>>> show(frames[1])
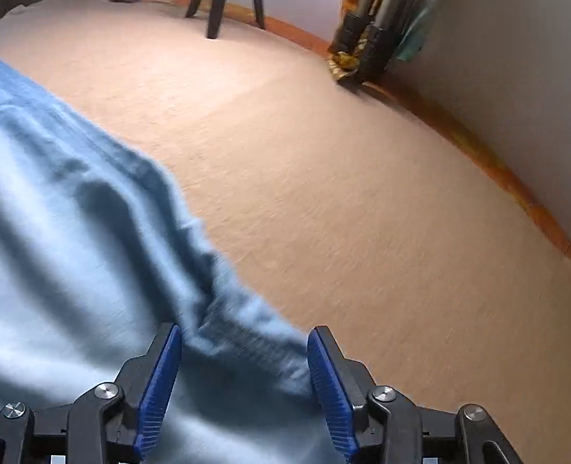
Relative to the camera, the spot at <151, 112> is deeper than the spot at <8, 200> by 8.6 centimeters.
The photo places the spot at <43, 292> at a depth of 12.4 centimeters.
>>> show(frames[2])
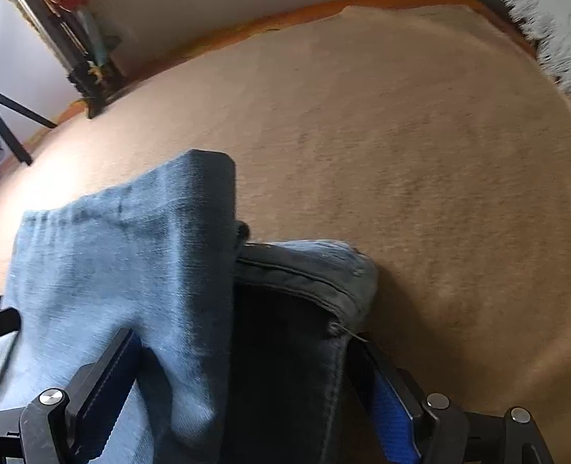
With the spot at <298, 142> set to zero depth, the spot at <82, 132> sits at 16.3 centimeters.
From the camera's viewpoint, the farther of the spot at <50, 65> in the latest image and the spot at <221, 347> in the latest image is the spot at <50, 65> in the latest image.
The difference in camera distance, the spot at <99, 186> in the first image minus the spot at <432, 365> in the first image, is -2.4 centimeters.
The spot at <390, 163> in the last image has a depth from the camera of 19.9 centimeters.
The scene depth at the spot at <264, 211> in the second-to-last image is 20.4 centimeters.
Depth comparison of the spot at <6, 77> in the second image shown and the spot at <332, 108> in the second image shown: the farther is the spot at <6, 77> in the second image shown.
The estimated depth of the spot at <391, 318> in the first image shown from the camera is 18.6 centimeters.
